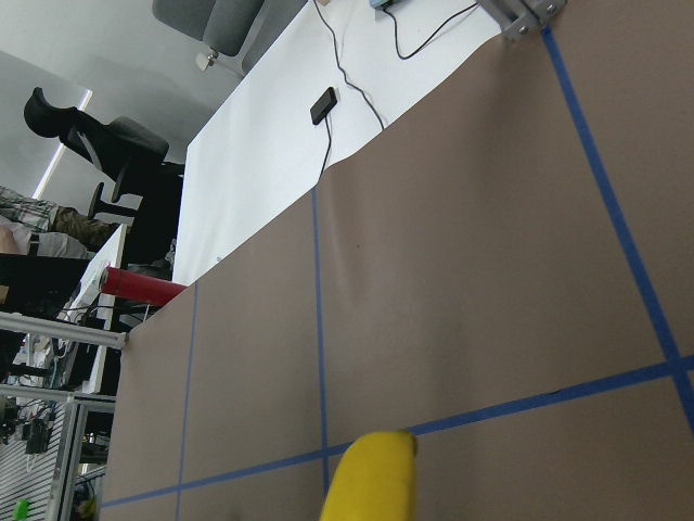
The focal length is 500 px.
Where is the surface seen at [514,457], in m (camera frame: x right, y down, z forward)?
(0.144, 0.172, 0.432)

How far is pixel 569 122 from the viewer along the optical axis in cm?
47.7

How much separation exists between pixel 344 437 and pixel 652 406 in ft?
1.121

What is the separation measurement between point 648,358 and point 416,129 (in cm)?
38.8

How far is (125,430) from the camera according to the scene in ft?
3.744

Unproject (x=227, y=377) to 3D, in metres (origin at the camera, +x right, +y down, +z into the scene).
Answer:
(-0.204, 0.201, 0.849)

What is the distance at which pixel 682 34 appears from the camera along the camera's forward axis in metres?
0.417

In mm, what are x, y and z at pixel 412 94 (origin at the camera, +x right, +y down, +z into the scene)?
(110, -276, 844)

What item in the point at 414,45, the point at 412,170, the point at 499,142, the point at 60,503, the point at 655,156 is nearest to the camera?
the point at 655,156

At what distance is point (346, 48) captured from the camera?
1055mm

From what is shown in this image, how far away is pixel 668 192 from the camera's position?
39.3cm

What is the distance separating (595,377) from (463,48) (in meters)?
0.568

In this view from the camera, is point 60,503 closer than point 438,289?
No

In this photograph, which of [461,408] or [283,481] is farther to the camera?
[283,481]

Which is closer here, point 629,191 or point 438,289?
point 629,191

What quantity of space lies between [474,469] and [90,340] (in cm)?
108.0

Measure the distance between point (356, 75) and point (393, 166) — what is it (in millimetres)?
416

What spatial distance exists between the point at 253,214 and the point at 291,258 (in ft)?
1.391

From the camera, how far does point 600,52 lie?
471 mm

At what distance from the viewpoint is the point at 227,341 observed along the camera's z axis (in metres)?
0.883

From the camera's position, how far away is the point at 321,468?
61.3 centimetres

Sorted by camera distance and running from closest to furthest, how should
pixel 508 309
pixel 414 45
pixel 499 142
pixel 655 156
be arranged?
pixel 655 156, pixel 508 309, pixel 499 142, pixel 414 45

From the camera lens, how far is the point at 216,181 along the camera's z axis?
4.654 ft
